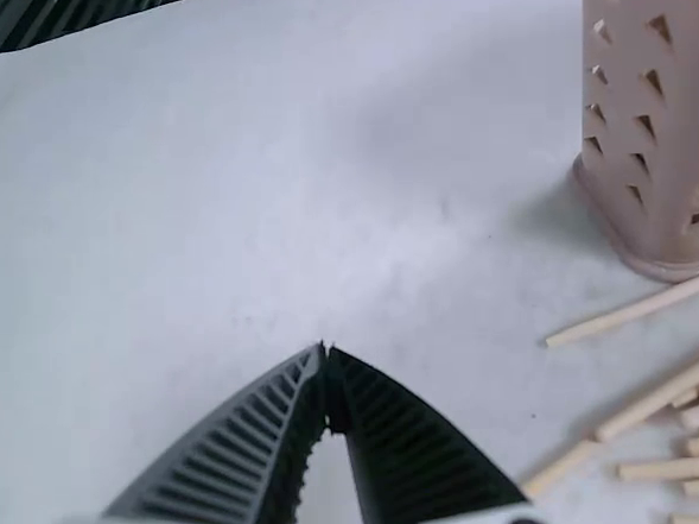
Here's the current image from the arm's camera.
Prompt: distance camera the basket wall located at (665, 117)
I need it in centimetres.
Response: 14.4

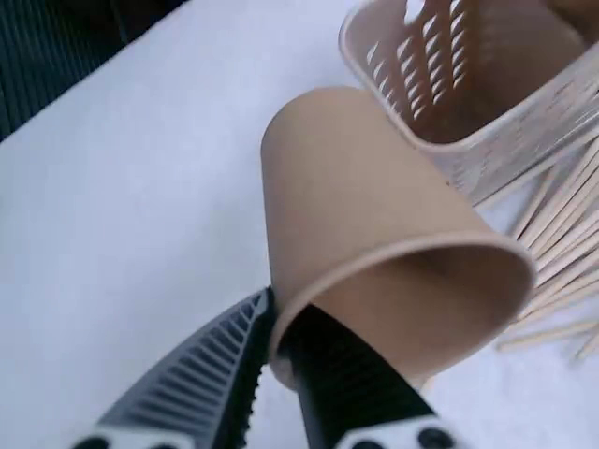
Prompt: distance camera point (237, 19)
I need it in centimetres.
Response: 38.6

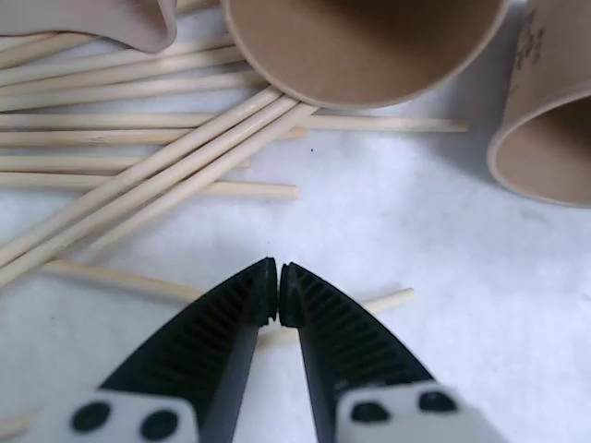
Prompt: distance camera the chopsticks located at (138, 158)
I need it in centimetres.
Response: 15.1

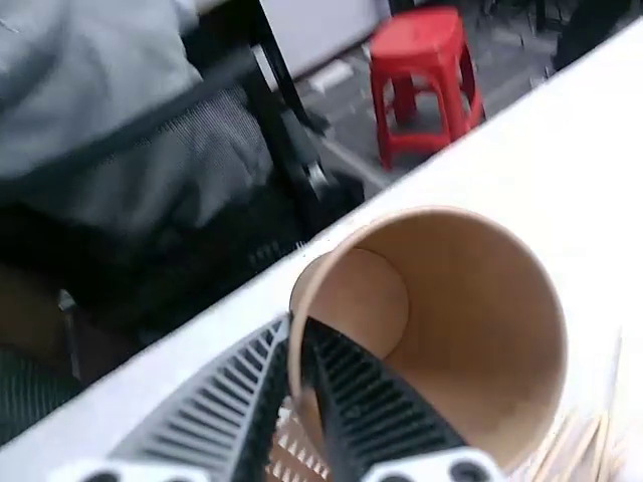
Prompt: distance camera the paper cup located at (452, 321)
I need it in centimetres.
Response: 17.7

